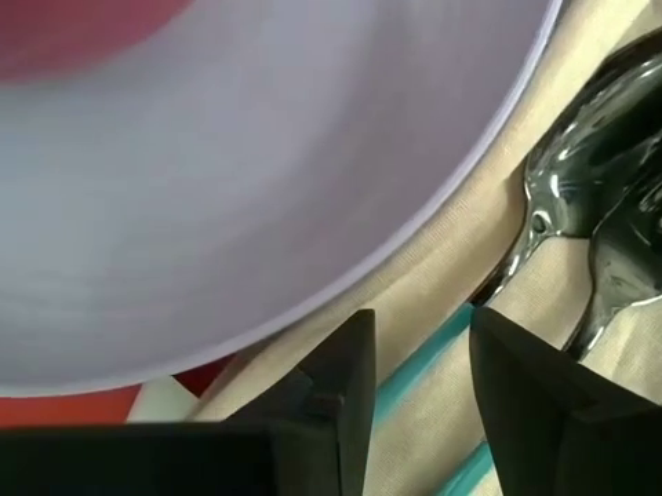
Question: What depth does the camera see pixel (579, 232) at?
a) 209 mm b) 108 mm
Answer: b) 108 mm

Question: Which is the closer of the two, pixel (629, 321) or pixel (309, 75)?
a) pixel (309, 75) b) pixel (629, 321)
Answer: b) pixel (629, 321)

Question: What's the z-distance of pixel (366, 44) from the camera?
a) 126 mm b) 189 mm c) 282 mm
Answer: a) 126 mm

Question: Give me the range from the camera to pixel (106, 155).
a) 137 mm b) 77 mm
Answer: a) 137 mm

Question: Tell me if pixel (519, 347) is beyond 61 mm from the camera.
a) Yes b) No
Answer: a) Yes

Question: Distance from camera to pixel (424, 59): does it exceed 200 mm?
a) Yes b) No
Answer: b) No

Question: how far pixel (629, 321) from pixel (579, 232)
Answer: 27 mm

